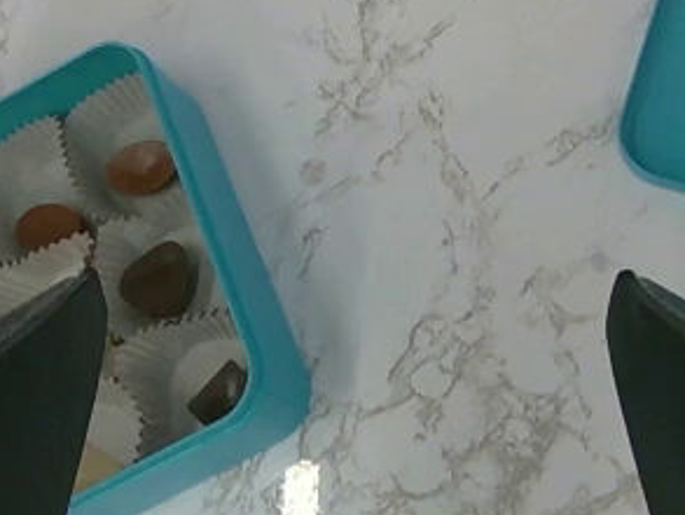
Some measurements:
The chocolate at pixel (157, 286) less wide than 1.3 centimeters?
no
